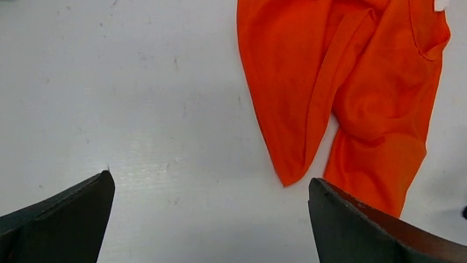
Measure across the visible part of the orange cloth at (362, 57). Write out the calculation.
Physical size ~ 26.8 cm
Endpoints: (238, 29), (439, 75)
Size in the image = sqrt((439 - 238)**2 + (75 - 29)**2) = 206 px
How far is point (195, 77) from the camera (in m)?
0.399
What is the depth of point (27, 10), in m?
0.386
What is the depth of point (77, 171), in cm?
36.4
